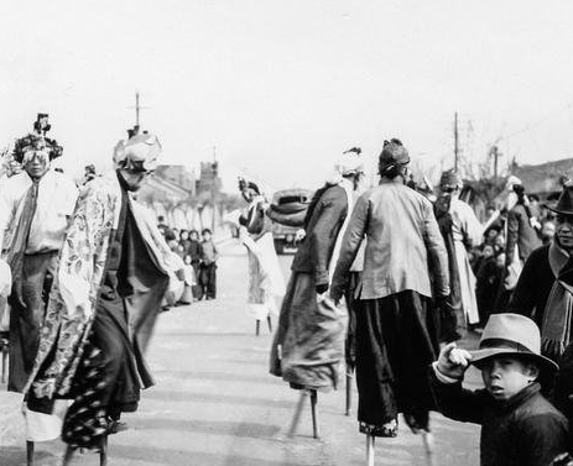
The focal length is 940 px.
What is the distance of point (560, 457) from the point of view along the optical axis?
113 inches

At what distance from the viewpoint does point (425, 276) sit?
5877 millimetres

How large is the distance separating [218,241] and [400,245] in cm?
1673

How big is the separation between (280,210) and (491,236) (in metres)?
6.95

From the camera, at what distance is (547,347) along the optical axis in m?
4.46

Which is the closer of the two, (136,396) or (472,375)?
(136,396)

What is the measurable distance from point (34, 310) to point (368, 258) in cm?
239

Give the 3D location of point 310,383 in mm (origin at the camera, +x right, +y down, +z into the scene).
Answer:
(171, 1096, 6793)

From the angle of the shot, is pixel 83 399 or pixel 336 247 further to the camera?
pixel 336 247

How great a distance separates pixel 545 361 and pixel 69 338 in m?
3.25

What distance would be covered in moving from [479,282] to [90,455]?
845 cm

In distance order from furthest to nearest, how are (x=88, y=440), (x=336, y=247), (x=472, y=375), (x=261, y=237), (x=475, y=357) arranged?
(x=261, y=237), (x=472, y=375), (x=336, y=247), (x=88, y=440), (x=475, y=357)

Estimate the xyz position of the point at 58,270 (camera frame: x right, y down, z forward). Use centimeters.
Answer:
(-140, 23, 570)

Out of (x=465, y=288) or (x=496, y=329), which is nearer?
(x=496, y=329)

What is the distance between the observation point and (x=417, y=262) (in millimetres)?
5875

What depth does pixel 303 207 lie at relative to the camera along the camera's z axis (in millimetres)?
8037

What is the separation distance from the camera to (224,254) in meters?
46.9

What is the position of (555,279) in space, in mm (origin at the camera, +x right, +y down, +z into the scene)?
(1315, 234, 4718)

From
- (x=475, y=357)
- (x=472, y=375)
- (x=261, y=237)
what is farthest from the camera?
(x=261, y=237)

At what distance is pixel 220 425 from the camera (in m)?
7.30

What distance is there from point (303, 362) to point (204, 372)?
3.31 meters

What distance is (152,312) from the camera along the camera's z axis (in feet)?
20.0

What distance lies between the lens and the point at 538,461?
288 centimetres
